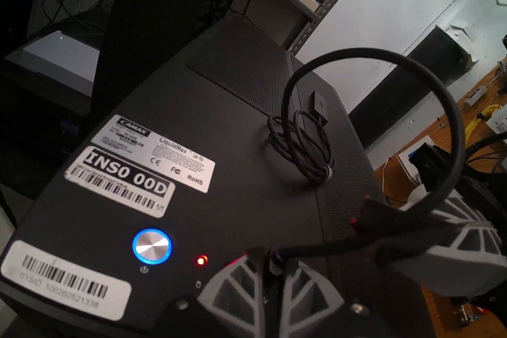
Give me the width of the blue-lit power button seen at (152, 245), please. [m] around 0.018 meters
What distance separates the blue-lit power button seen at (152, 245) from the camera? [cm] around 10.4 centimeters
